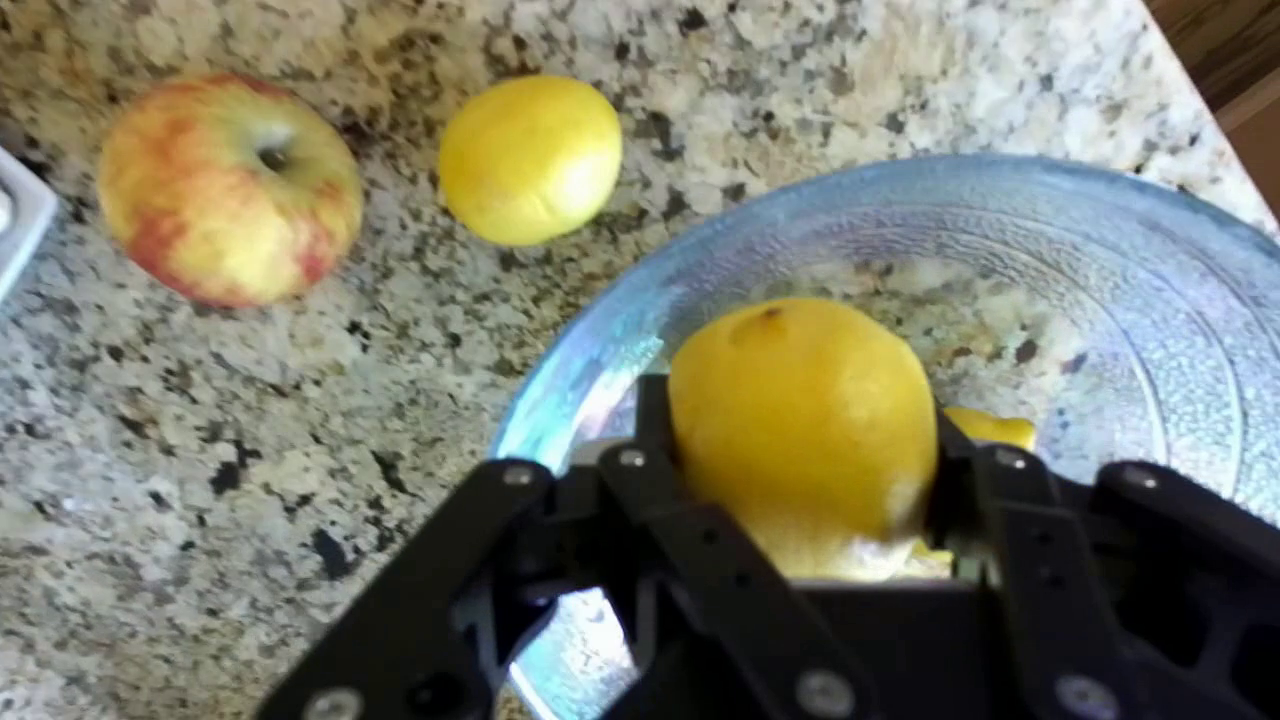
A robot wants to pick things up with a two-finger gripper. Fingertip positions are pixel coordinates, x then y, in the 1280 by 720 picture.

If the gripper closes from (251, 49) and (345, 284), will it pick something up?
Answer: No

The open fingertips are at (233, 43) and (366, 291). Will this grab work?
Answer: No

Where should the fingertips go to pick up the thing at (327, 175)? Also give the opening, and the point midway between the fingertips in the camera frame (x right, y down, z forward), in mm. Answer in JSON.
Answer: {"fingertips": [[167, 64], [292, 311]], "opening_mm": 90, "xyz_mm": [-145, -59, 260]}

